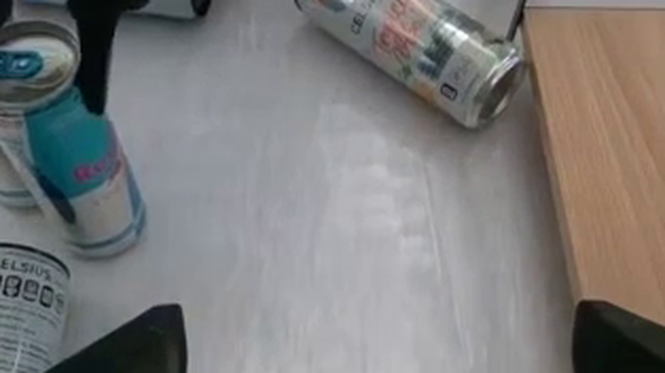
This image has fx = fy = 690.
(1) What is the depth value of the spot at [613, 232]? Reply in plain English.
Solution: The spot at [613, 232] appears at a camera distance of 36.0 centimetres.
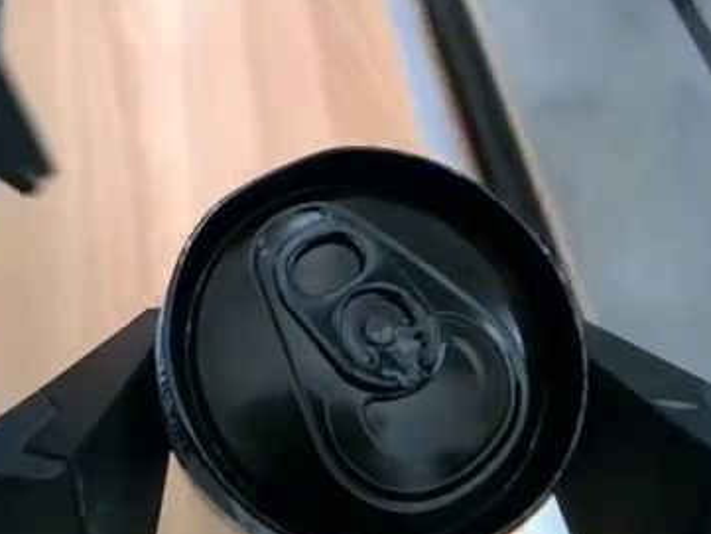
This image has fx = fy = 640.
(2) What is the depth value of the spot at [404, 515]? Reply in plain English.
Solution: The spot at [404, 515] appears at a camera distance of 7.8 centimetres.
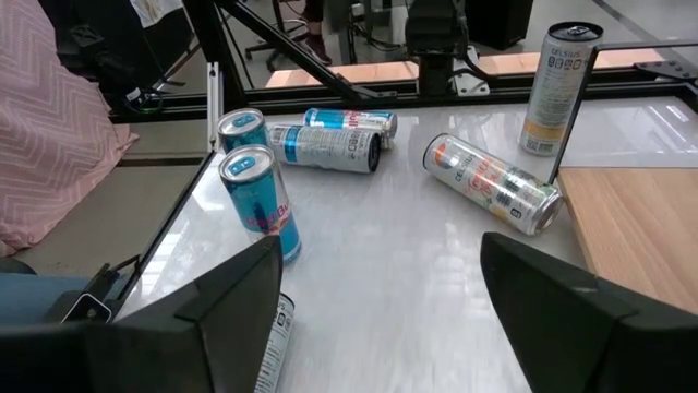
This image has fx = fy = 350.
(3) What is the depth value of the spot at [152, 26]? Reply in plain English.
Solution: The spot at [152, 26] appears at a camera distance of 261.2 centimetres.
